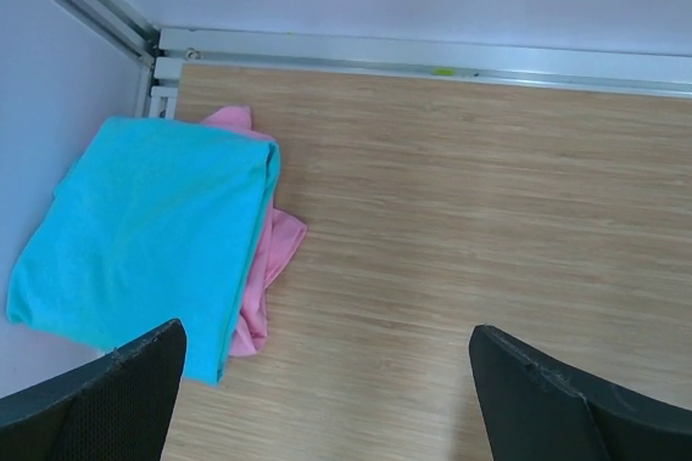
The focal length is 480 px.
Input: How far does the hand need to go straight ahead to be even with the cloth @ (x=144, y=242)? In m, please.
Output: 0.182
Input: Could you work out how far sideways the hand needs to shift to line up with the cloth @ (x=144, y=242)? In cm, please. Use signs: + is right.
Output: -15.2
